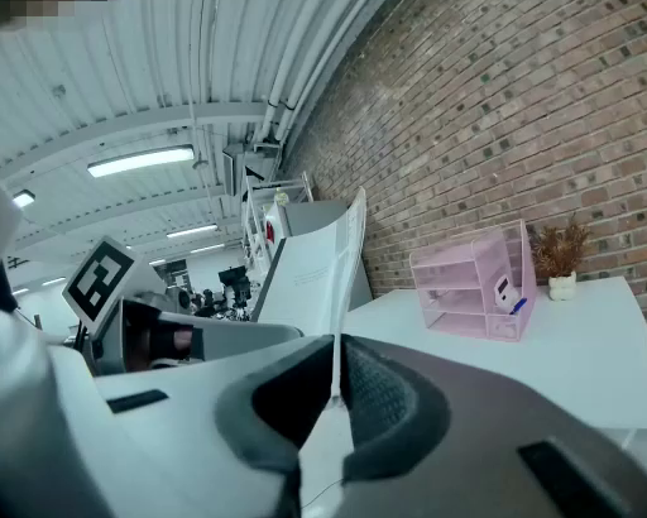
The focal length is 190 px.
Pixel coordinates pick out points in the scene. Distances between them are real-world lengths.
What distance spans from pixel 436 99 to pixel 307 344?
42.79 inches

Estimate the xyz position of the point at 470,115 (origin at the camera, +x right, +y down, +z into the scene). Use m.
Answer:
(0.613, -0.592, 0.533)

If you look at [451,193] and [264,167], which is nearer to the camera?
[451,193]

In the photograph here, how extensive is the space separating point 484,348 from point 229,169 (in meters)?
2.96

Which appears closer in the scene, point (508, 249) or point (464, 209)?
point (508, 249)

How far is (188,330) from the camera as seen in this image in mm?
97

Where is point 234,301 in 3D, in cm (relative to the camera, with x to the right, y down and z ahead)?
(-265.7, 128.6, 543.9)

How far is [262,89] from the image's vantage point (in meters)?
1.45

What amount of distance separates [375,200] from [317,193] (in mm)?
828

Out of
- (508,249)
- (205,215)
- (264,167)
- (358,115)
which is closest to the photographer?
(508,249)

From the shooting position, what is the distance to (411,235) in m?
1.02

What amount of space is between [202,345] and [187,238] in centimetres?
484.4

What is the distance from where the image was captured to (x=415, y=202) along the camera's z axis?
3.069 ft

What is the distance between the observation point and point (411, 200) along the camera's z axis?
0.95 meters

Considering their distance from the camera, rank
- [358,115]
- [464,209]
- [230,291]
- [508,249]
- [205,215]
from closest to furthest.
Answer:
[508,249] → [464,209] → [358,115] → [205,215] → [230,291]

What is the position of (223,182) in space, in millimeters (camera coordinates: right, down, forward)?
(-1800, -1320, 3021)

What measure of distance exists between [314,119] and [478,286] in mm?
1898

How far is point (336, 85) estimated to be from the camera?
1152mm

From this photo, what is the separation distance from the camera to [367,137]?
1.08m

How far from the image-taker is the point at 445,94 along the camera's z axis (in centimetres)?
57.8

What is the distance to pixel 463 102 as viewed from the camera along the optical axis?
0.53 m

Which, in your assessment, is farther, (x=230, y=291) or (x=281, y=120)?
(x=230, y=291)

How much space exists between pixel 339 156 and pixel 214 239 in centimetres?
393.2
